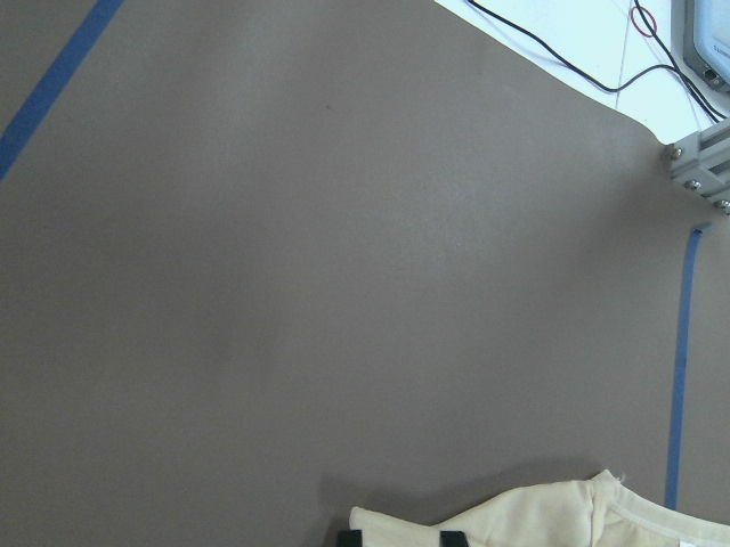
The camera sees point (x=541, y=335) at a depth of 12 inches.
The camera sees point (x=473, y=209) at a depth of 13 inches.
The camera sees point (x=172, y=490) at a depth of 9 inches.
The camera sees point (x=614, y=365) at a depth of 13 inches.
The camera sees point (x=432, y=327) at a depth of 11 inches.
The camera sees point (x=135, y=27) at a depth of 10 inches.
